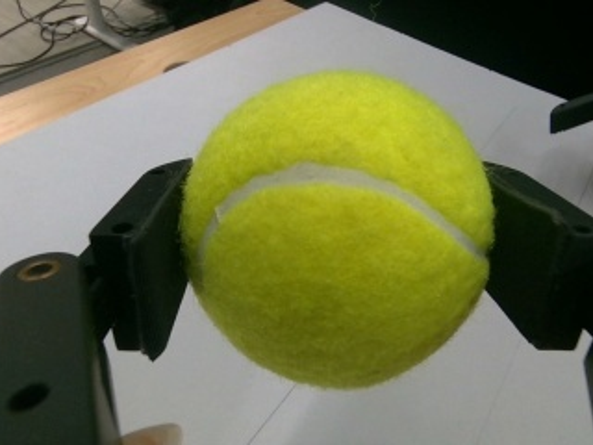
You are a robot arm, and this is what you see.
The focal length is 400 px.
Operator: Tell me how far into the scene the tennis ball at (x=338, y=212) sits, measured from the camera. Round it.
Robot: ~6 centimetres.
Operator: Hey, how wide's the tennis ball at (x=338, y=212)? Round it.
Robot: ~5 centimetres.
